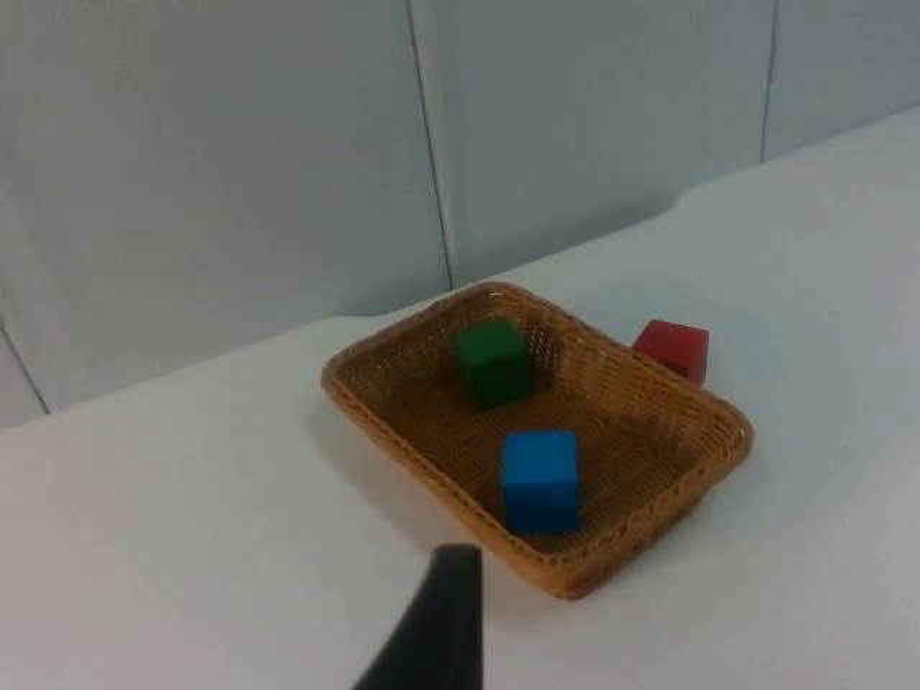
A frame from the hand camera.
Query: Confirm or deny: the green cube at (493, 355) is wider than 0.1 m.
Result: Nope.
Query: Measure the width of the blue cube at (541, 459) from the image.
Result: About 0.048 m.
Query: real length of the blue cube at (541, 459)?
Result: About 0.069 m.
